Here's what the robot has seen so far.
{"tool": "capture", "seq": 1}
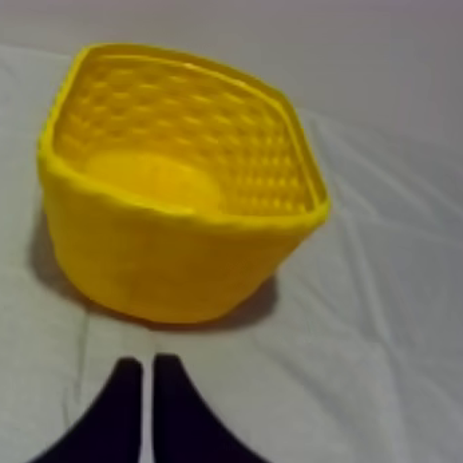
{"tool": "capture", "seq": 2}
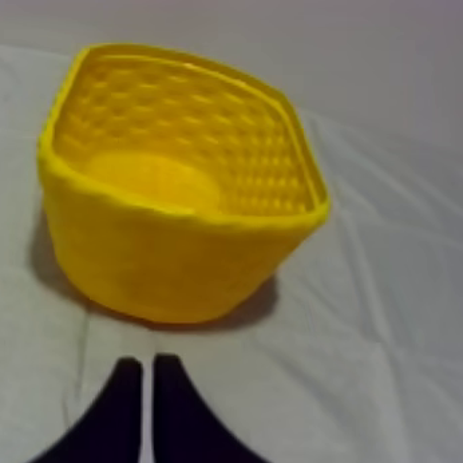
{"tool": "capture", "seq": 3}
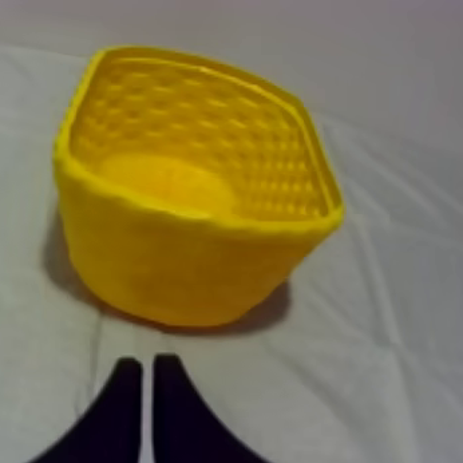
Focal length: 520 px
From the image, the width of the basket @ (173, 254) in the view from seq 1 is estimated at 16.2 centimetres.
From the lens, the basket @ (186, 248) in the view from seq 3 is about 28.2 centimetres away.
